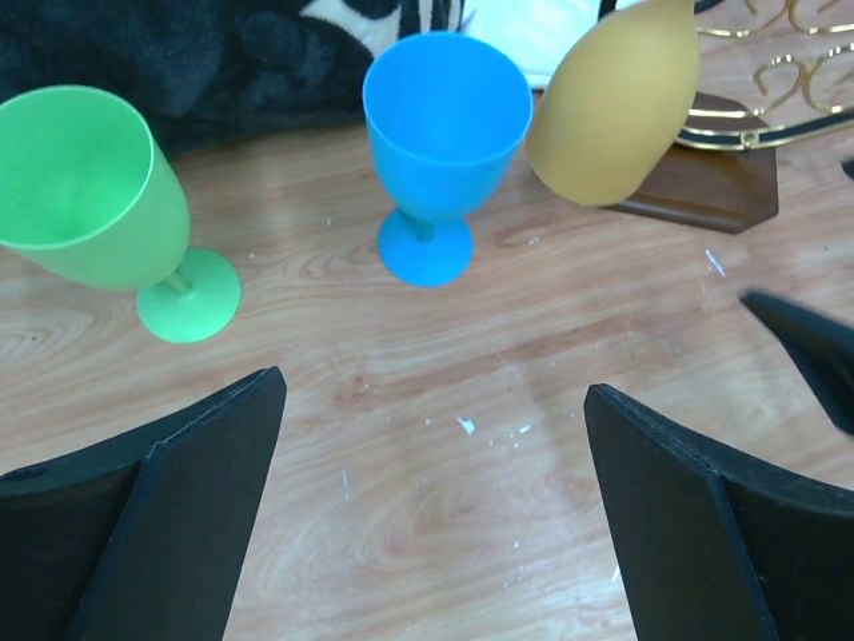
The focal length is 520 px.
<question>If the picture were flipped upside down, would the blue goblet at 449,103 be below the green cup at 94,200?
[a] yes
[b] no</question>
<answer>a</answer>
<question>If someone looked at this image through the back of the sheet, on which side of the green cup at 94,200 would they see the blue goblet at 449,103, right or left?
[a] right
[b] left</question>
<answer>b</answer>
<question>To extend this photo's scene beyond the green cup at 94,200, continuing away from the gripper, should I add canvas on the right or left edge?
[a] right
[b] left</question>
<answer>b</answer>
